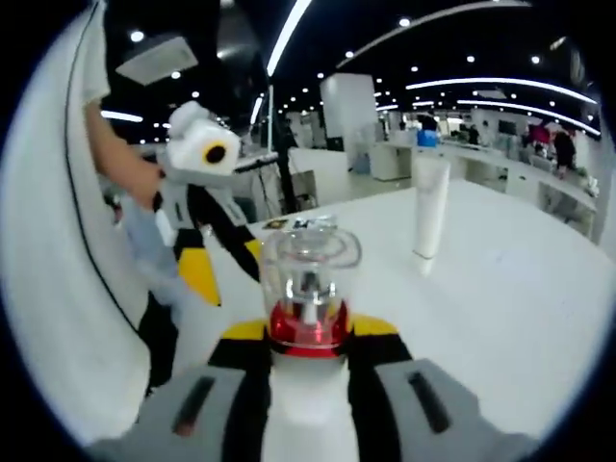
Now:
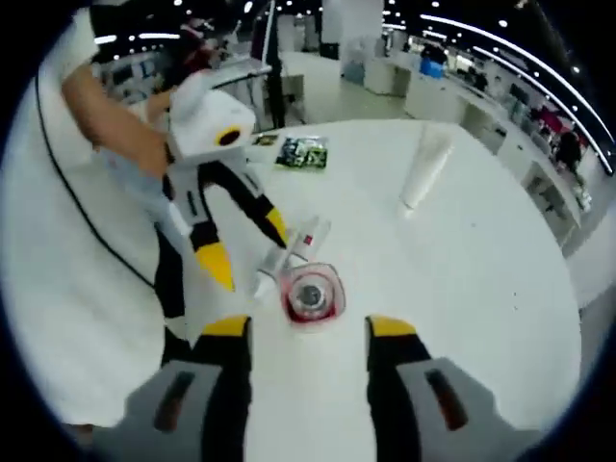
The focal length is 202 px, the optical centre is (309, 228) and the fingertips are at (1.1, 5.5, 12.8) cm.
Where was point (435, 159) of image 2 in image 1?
[437, 188]
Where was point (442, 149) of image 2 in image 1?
[438, 176]
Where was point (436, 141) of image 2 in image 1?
[432, 172]
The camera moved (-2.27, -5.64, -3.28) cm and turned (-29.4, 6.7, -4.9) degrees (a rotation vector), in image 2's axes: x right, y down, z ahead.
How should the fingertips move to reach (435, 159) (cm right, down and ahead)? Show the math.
Match in image 1: (437, 188)
Lens distortion: too large to triangulate
Depth by eye: about 24.1 cm
Right of the camera: about 18.5 cm
Down from the camera: about -10.2 cm
Offset = (right, down, depth) - fingertips = (18.5, -10.2, 24.1) - (1.1, 5.5, 12.8) = (17.4, -15.7, 11.3) cm
Between the fingers? no
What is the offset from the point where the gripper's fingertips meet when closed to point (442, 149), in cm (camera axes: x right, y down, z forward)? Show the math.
Match in image 1: (438, 176)
Lens distortion: too large to triangulate
Depth by eye: about 22.4 cm
Right of the camera: about 18.8 cm
Down from the camera: about -11.2 cm
Offset = (right, down, depth) - fingertips = (18.8, -11.2, 22.4) - (1.1, 5.5, 12.8) = (17.7, -16.7, 9.6) cm
Between the fingers? no
